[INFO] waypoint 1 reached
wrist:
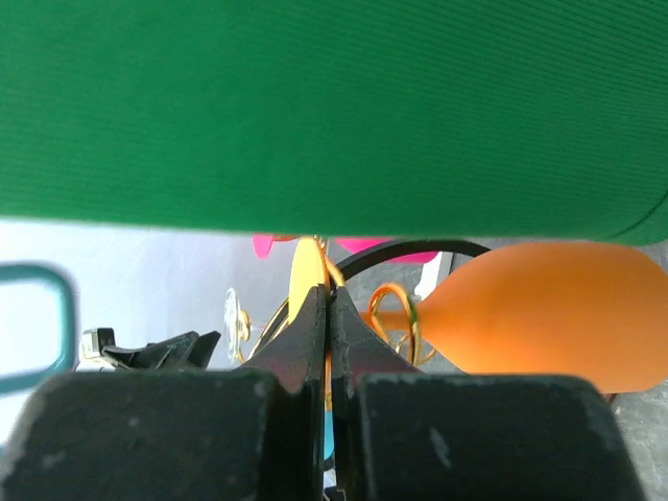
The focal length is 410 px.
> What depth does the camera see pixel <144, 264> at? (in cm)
84.9 cm
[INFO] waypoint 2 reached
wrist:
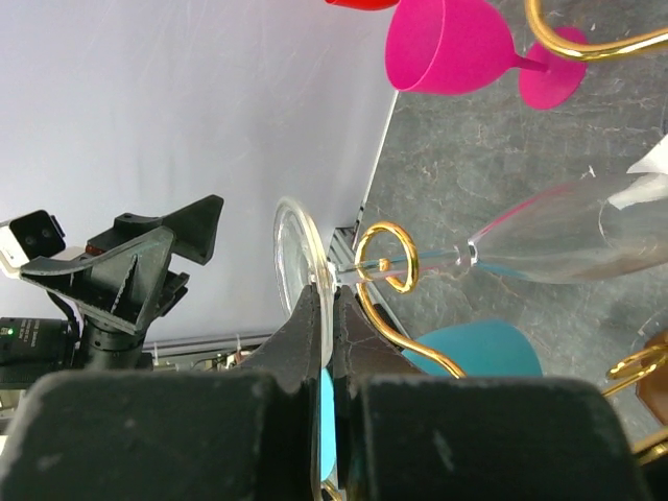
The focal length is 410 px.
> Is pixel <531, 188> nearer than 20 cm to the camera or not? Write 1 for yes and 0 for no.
0
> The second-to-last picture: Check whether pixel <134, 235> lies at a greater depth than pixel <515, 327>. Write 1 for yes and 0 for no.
1
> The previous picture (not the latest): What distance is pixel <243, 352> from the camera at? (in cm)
38.7 cm
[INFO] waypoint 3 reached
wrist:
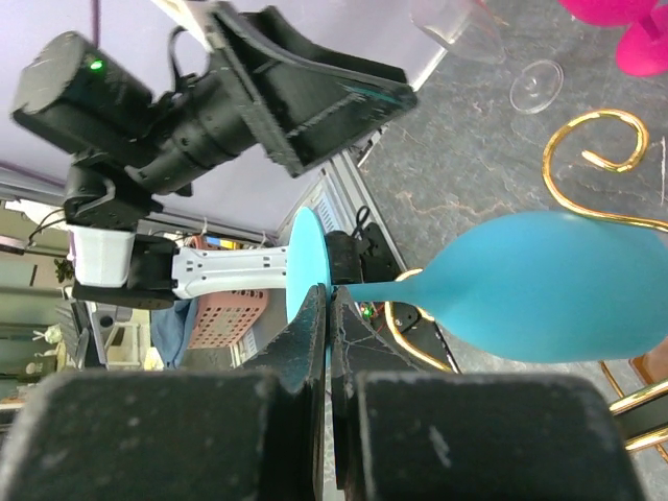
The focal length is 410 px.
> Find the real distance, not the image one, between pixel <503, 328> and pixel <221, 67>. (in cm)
19.5 cm
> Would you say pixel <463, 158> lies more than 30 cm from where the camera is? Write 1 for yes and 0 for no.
1
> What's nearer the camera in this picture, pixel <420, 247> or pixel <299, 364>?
pixel <299, 364>
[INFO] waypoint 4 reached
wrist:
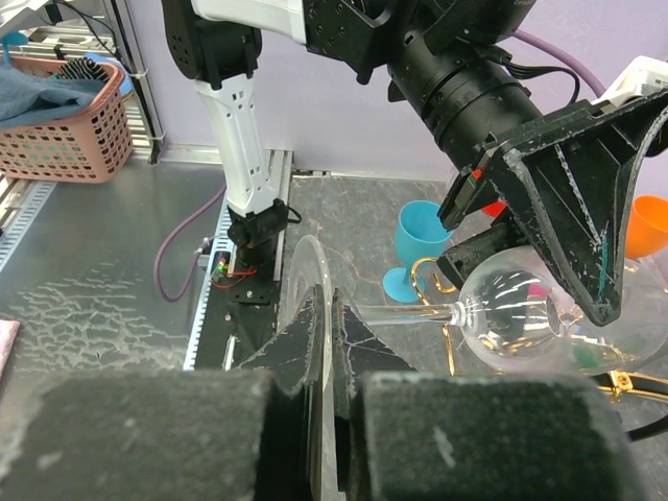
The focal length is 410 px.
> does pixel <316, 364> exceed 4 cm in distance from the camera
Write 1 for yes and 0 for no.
1
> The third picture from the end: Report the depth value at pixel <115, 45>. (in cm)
53.5 cm
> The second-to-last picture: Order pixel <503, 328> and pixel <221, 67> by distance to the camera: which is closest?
pixel <503, 328>
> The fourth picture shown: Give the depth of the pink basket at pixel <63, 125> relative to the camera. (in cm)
69.0 cm
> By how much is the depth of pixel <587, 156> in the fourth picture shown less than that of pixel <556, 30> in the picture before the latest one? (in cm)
31.9 cm
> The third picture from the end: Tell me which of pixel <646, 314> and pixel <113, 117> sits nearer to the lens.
pixel <646, 314>
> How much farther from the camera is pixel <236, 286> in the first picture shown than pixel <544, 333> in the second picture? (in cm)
51.3 cm
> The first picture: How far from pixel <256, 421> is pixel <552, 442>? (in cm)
2.3 cm
